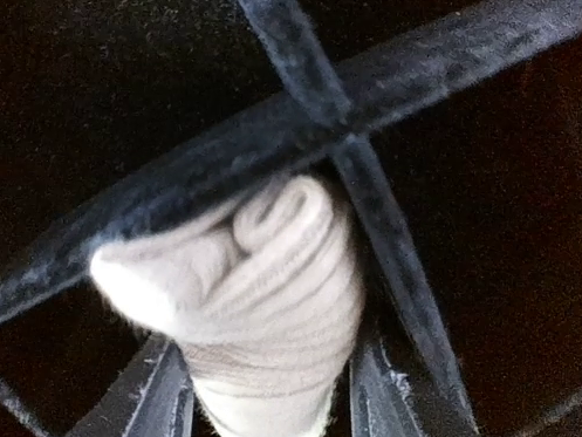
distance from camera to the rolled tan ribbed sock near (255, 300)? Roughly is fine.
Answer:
That's 6 centimeters.
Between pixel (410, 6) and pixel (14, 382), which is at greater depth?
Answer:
It's pixel (410, 6).
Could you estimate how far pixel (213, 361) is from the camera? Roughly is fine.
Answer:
7 centimeters.
